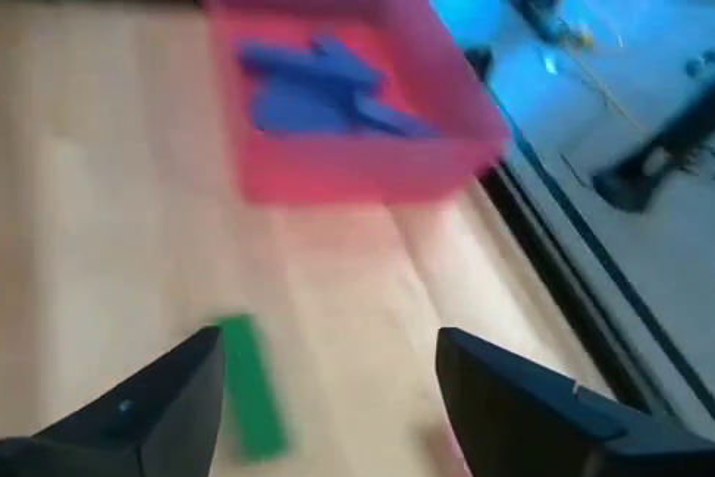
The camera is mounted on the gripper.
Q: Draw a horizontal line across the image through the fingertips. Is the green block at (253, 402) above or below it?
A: The green block at (253, 402) appears below the fingertips in the image.
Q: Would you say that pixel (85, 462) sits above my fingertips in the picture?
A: No.
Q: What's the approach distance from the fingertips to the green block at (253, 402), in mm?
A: 98 mm forward.
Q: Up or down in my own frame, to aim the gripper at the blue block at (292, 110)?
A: Shift up.
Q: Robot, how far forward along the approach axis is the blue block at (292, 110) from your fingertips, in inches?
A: 11.3 in from the fingertips.
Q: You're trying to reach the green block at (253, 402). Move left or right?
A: The answer is left.
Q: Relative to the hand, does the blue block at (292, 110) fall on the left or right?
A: Easy: left.
